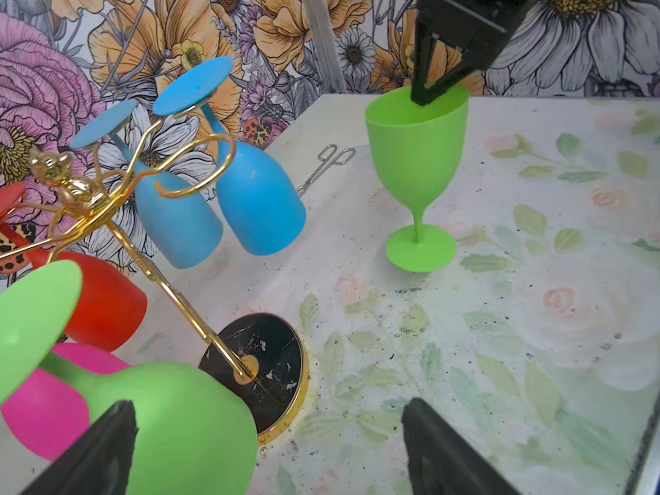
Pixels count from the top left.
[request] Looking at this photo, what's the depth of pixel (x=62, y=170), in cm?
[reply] 18.1 cm
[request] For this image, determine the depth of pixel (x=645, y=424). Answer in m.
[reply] 0.315 m
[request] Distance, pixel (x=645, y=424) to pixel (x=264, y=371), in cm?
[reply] 33.9 cm
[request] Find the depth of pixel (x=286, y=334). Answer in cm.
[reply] 41.7 cm
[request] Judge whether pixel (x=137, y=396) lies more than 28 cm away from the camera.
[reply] no
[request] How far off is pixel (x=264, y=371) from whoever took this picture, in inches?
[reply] 15.4 in
